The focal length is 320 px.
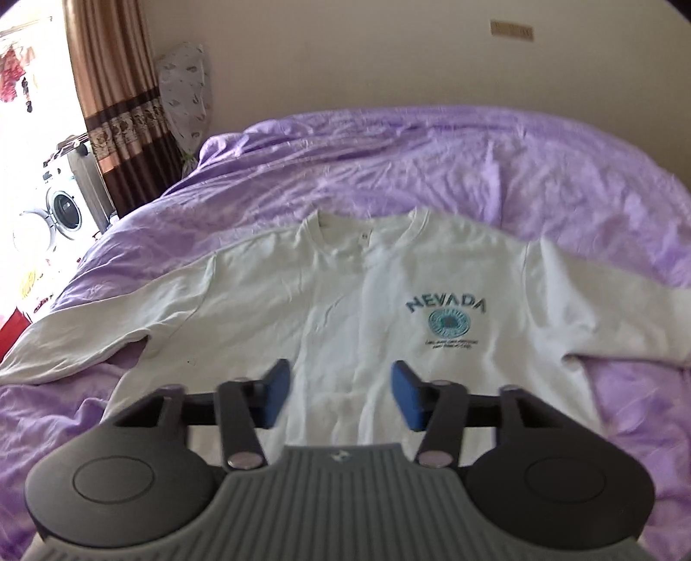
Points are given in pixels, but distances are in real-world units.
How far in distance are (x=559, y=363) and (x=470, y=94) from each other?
1780mm

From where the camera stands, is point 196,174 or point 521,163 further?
point 196,174

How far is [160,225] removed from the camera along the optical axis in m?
0.57

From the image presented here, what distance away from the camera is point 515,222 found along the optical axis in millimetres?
464

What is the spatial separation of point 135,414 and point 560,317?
0.39 meters

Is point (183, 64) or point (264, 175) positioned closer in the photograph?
point (264, 175)

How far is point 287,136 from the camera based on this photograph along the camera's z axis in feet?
2.83

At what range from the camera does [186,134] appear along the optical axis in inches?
68.02

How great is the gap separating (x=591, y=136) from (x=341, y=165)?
2.680 feet

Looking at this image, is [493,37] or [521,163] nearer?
[521,163]

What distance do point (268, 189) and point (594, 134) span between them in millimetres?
1025

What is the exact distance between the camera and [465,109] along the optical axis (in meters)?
0.96

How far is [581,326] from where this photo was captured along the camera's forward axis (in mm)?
286

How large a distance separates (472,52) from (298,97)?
107.0cm

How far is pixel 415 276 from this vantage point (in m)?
0.41

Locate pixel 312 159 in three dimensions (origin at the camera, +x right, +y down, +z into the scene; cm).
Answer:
(-7.0, -30.7, 71.8)

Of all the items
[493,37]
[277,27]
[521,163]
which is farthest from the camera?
[277,27]

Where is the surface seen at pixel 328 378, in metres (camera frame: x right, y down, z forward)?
(-0.013, 0.088, 0.312)

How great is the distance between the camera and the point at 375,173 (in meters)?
0.65

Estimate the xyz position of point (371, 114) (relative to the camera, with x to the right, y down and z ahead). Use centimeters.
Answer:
(10.3, -60.5, 99.5)

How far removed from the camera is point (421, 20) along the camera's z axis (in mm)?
1273

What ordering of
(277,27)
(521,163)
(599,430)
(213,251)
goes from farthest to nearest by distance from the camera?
1. (277,27)
2. (521,163)
3. (213,251)
4. (599,430)

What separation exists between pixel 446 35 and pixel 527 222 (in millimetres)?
1569
